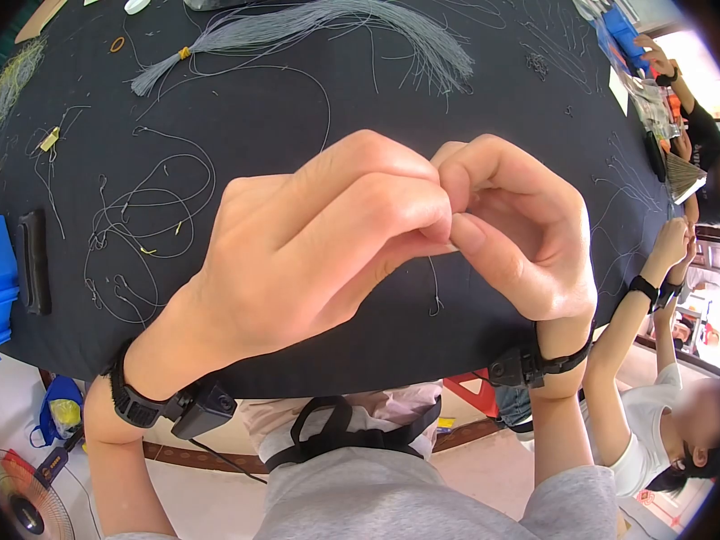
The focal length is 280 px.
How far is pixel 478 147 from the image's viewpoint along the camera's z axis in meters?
0.092

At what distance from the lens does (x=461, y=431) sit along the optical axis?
115.0 cm

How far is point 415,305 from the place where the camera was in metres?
0.211

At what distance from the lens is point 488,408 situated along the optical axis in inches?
26.17

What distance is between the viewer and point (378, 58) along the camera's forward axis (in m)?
0.177

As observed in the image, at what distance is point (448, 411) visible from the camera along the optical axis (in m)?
1.136

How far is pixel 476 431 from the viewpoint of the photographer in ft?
3.713

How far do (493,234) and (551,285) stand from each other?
3.7cm

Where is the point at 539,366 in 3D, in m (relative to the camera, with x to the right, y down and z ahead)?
(0.154, 0.082, 0.188)

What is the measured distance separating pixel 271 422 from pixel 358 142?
1.436ft

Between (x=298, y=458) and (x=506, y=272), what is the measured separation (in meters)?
0.389

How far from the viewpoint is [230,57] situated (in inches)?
6.05

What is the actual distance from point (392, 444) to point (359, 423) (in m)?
0.059

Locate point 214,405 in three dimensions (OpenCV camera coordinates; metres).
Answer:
(-0.100, 0.095, 0.155)

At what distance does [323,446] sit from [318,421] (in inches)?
1.98

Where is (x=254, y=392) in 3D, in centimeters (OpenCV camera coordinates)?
(-8.2, 9.6, 18.9)

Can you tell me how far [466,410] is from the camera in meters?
1.184

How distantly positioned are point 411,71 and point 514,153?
0.156 meters
